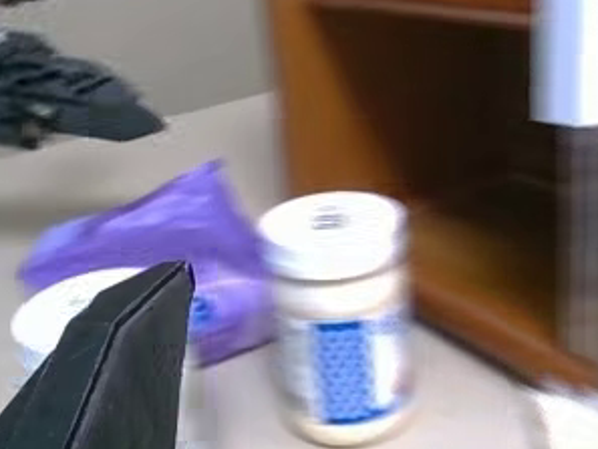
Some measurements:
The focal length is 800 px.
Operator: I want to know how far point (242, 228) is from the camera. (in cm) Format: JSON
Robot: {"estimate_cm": 39}
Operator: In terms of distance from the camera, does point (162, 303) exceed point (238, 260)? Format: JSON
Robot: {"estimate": false}
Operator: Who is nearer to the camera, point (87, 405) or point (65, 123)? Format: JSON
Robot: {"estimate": "point (87, 405)"}
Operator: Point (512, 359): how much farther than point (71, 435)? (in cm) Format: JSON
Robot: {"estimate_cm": 25}
